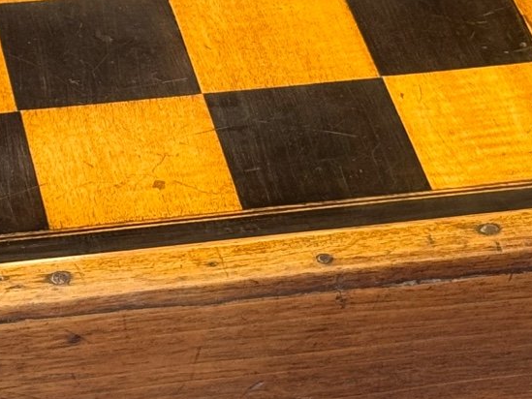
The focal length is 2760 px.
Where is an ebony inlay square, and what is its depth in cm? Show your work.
Location: (316, 142)
Endpoints: (218, 133), (413, 152)
Size in pixels = √((413 − 218)² + (152 − 133)²) = 196 px
Actual size ≈ 4.5 cm
Distance = focal length × actual size / size in pixels = 2760 × 4.5 / 196 = 63.4 cm
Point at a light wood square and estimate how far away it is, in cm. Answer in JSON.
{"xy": [492, 126], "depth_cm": 64.3}
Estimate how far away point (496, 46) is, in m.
0.67
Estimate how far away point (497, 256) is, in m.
0.60
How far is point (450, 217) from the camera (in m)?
0.62
